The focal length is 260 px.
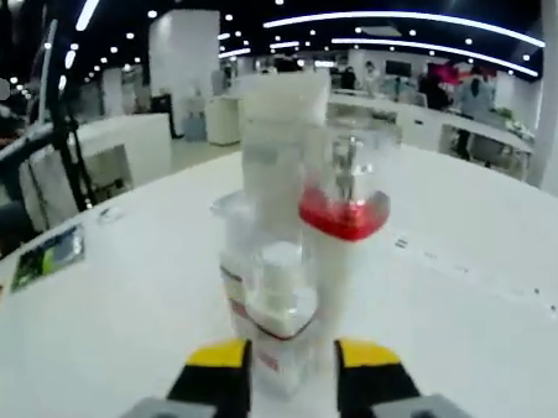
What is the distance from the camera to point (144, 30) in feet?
12.516

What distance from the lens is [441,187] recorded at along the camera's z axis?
0.453 metres

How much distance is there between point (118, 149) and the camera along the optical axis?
1636mm

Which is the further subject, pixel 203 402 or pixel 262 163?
pixel 262 163

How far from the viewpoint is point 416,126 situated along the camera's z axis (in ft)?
5.756

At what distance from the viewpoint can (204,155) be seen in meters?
3.230

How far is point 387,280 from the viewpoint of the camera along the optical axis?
0.786ft

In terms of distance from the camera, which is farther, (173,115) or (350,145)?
(173,115)

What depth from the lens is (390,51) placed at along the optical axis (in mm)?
4594

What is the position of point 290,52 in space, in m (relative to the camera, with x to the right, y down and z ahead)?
(0.191, -3.373, 4.840)

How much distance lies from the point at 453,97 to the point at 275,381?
4487mm

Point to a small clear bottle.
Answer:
(271, 296)

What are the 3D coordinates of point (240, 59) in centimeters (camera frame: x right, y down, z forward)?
(-81.6, -306.0, 464.5)

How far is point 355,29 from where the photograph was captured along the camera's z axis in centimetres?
452.5

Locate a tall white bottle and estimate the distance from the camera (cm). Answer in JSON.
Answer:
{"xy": [282, 136], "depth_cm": 12.6}

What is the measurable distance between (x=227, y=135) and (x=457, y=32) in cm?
501.0

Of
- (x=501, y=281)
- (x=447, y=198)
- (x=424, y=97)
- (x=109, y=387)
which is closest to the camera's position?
(x=109, y=387)

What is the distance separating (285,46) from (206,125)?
279.2cm

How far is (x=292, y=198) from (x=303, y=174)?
1.4 cm
